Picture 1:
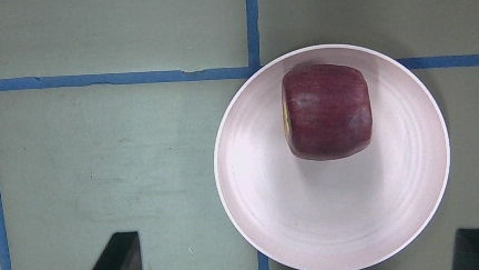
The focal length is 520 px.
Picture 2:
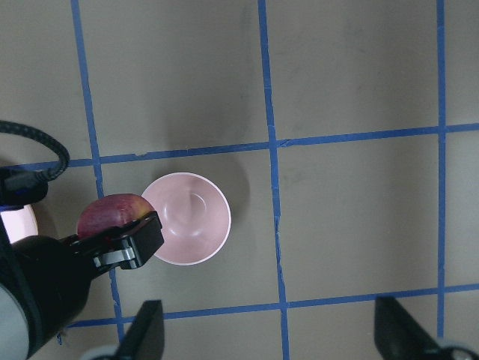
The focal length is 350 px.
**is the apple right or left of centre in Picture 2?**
left

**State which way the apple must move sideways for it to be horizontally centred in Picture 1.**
left

